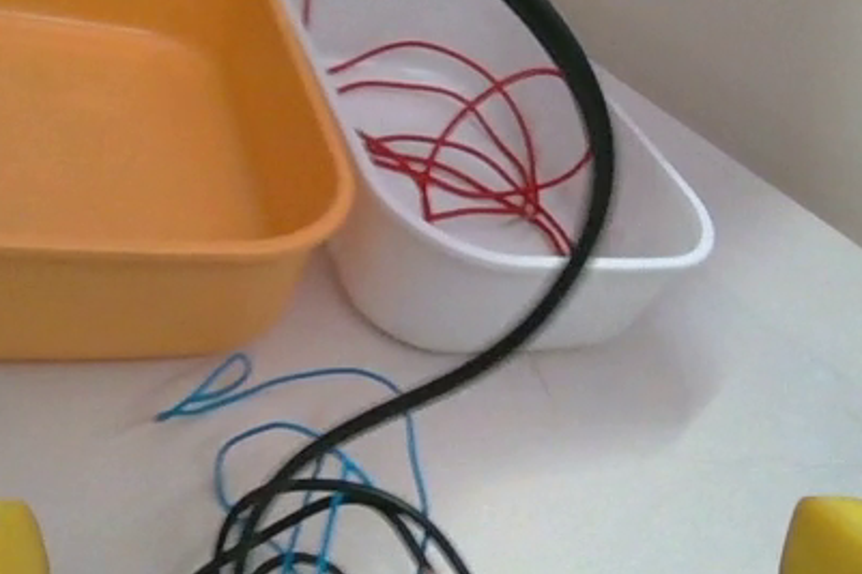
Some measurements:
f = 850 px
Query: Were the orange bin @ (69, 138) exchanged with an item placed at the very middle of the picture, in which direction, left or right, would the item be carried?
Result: Left
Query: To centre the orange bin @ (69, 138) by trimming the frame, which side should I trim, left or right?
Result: Right
